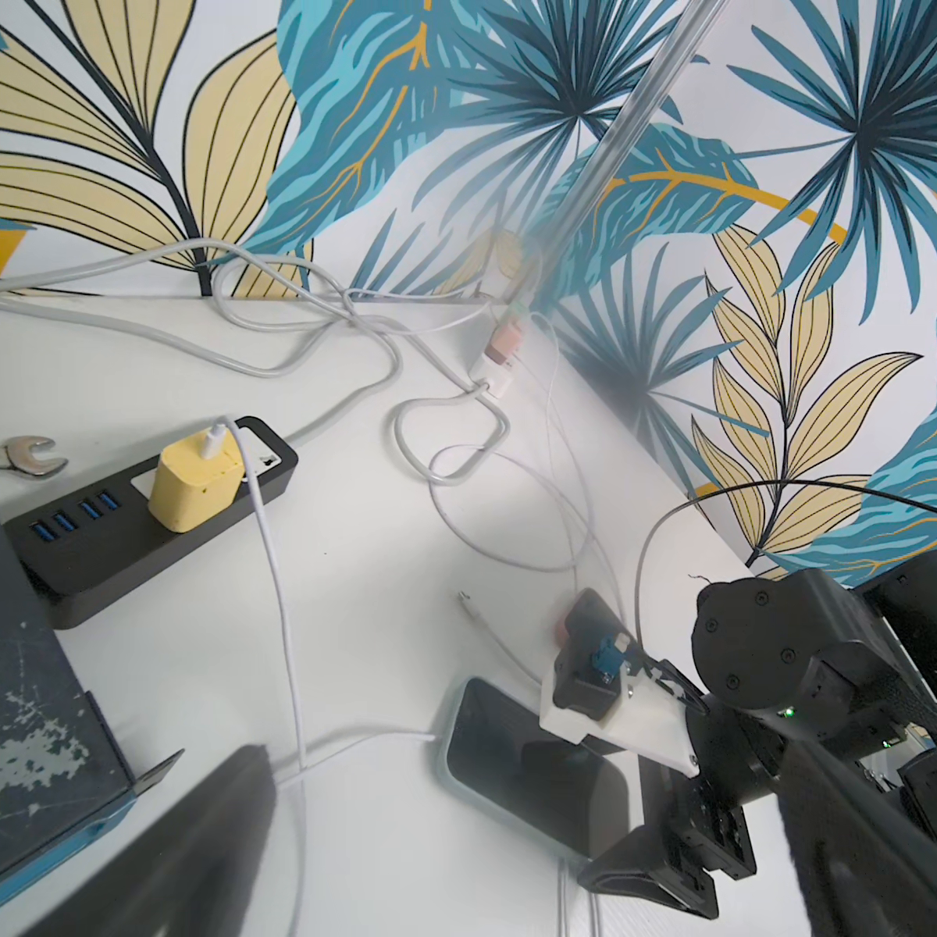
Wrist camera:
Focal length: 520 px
Operator: The wrench on the left side of the tool? True or false?
Robot: true
Operator: right of the claw: the black power strip? True or false?
Robot: false
Operator: if the hand moves 100 mm straight ahead, does it still fall short of the wrench
True or false?
Robot: true
